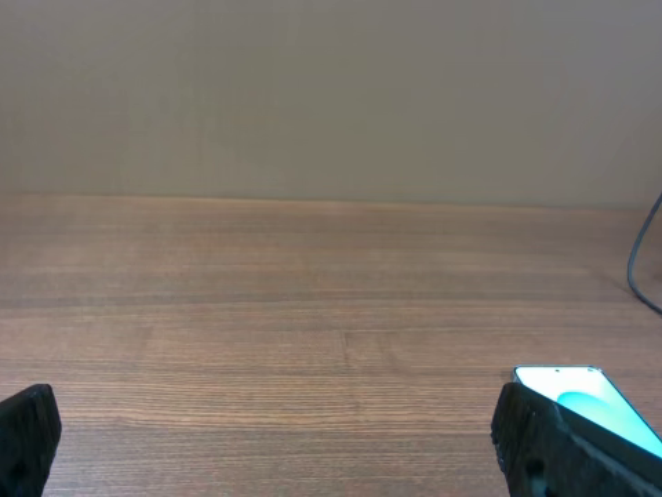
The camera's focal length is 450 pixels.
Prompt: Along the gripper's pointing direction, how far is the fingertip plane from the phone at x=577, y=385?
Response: Along the gripper's pointing direction, the phone at x=577, y=385 lies ahead of the fingertips by 185 millimetres.

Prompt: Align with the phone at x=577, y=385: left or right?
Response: In this image, the phone at x=577, y=385 sits on the gripper's right.

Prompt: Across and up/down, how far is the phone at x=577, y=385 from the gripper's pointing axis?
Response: Aligning the claw with the phone at x=577, y=385 in the tool frame takes 225 millimetres to the right and 166 millimetres down.

